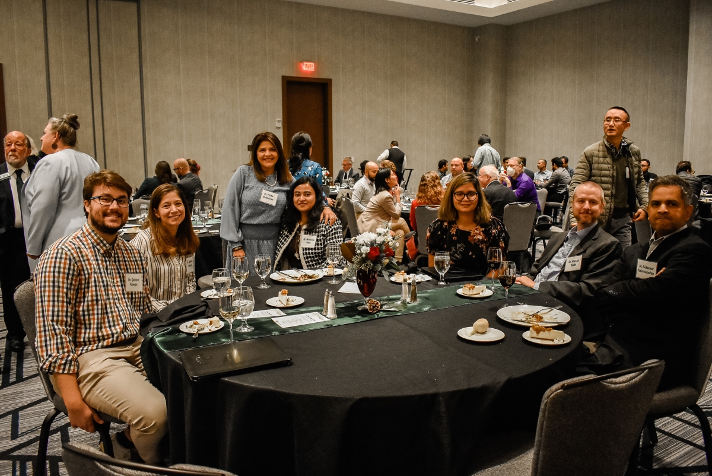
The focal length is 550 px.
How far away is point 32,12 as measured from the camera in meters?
8.83

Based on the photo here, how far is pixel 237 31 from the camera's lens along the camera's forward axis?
34.4ft

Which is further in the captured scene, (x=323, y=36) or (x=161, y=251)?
(x=323, y=36)

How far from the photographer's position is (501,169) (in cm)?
980

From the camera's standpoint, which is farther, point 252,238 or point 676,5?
point 676,5

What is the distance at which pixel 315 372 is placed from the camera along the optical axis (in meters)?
1.60

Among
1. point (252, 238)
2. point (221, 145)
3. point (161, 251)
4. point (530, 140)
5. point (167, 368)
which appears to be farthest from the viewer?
point (530, 140)

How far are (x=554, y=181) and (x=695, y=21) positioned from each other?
3.49 m

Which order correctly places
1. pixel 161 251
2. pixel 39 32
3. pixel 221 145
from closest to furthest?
pixel 161 251 → pixel 39 32 → pixel 221 145

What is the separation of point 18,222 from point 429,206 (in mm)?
3328

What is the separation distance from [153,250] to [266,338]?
109cm

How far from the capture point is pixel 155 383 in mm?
2000

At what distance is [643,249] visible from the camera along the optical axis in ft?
8.19

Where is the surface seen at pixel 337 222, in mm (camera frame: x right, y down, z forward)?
(-116, -98, 3422)

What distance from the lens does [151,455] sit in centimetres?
195

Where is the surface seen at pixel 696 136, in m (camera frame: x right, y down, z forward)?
(5.92, -1.76, 9.55)

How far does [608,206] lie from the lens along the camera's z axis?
13.5ft

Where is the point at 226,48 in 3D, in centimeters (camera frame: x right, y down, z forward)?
(-246, -358, 1041)

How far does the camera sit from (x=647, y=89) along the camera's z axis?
1104 centimetres

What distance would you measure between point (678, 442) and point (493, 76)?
11.7 meters

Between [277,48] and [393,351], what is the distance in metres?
10.2

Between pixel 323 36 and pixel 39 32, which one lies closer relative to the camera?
pixel 39 32

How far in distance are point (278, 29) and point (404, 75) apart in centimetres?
310
